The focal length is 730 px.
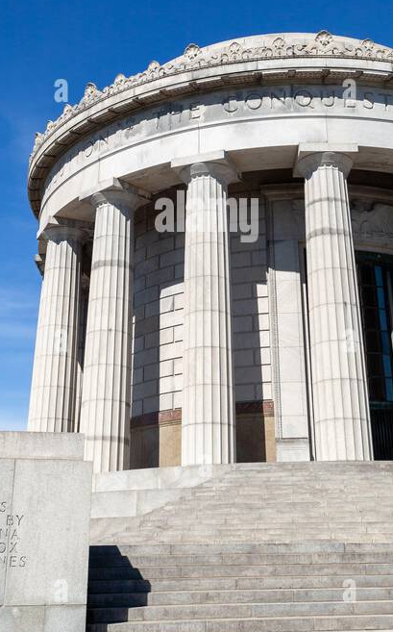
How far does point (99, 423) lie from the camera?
24701mm

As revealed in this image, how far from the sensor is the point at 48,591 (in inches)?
372

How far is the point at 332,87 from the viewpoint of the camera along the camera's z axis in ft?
80.6

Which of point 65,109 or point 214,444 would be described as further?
point 65,109

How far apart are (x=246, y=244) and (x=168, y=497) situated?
1160 centimetres

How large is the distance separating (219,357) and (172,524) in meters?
7.30

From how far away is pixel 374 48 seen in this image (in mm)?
24882

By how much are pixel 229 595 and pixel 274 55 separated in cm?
1856

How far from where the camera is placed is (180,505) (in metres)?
18.3

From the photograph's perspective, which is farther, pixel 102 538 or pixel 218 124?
pixel 218 124

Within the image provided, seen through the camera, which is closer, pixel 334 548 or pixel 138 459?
pixel 334 548

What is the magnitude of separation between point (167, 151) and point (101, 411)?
9.25 metres

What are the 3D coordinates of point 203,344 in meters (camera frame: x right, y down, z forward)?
(0.22, 0.87, 23.08)

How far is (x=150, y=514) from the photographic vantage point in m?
18.0

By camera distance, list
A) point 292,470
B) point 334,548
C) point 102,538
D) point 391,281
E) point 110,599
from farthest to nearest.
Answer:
point 391,281 → point 292,470 → point 102,538 → point 334,548 → point 110,599

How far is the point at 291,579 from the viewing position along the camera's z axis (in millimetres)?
12277

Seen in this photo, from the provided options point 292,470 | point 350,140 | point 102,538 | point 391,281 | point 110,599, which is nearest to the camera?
point 110,599

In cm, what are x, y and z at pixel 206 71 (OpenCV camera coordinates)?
(34, -847, 2466)

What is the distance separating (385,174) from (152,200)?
9429 mm

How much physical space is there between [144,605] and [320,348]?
42.5ft

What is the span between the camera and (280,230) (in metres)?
27.6

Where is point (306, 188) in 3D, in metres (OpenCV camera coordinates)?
(3.74, -4.38, 24.52)

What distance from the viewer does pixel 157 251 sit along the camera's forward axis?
29.4m
